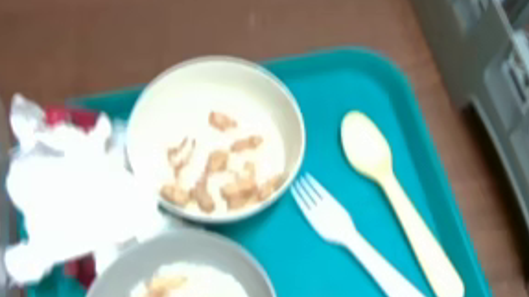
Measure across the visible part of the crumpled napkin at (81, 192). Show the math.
Actual size ≈ 8.6 cm
Opposite edges: (8, 190), (153, 194)
Size in the image = √((153 - 8)² + (194 - 190)²) = 145 px
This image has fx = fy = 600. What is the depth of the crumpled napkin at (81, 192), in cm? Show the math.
Depth = focal length · actual size / size in the image = 600 · 8.6 / 145 = 35.6 cm
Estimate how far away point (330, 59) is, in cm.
48.2
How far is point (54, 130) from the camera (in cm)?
36.9
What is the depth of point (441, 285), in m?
0.43
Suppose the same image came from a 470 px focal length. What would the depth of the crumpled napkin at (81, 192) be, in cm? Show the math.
Depth = focal length · actual size / size in the image = 470 · 8.6 / 145 = 27.9 cm
